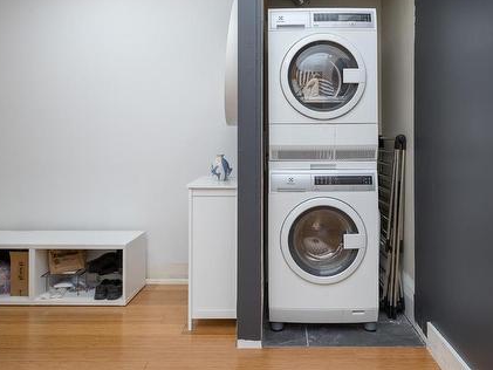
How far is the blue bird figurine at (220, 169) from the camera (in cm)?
279.1
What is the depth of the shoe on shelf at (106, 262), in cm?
322.1
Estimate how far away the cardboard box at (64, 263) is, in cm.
309.6
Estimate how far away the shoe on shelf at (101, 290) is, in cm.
300.1
